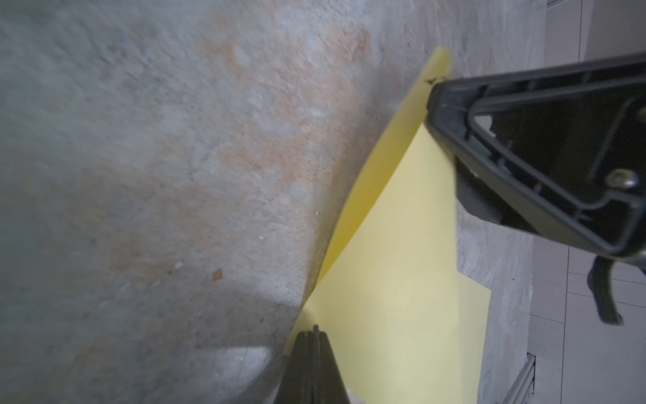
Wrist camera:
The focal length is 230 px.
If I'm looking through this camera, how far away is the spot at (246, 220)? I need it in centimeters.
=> roughly 7.5 cm
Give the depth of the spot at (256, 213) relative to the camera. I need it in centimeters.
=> roughly 7.7 cm
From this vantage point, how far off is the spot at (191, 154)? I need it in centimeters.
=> roughly 6.4 cm
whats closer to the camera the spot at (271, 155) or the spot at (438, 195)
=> the spot at (271, 155)
